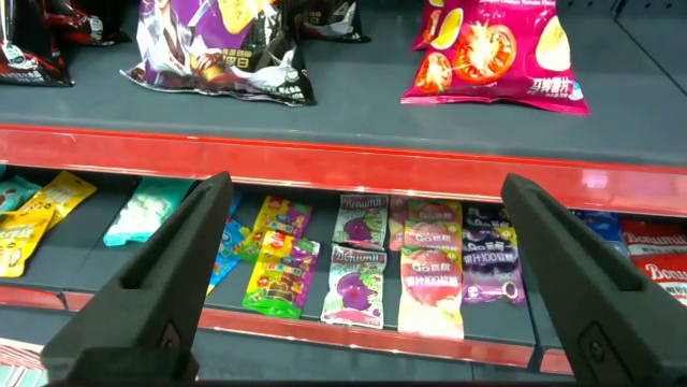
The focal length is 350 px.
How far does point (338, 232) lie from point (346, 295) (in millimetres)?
136

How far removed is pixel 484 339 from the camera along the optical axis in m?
0.585

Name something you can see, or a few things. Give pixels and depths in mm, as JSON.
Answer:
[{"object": "candy packets", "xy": [360, 268], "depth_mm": 654}]

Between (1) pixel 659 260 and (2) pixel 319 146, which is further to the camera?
(1) pixel 659 260

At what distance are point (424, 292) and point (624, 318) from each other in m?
0.574

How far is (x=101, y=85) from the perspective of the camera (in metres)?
0.371

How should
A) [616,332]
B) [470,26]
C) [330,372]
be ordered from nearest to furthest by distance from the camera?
[616,332]
[470,26]
[330,372]

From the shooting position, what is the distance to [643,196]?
27.5 cm

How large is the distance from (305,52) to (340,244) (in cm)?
38.7

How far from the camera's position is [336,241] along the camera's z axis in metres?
0.695

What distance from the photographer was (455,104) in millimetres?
326

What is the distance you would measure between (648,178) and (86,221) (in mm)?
968

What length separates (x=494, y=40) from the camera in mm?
287

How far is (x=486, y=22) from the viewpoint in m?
0.285

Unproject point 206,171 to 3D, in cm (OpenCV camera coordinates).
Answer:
(-12.9, -2.6, 32.8)

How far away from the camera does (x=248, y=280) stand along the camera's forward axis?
2.182 ft

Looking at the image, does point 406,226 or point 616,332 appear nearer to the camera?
point 616,332

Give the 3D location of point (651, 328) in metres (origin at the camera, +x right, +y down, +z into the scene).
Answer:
(0.060, 0.025, 0.069)
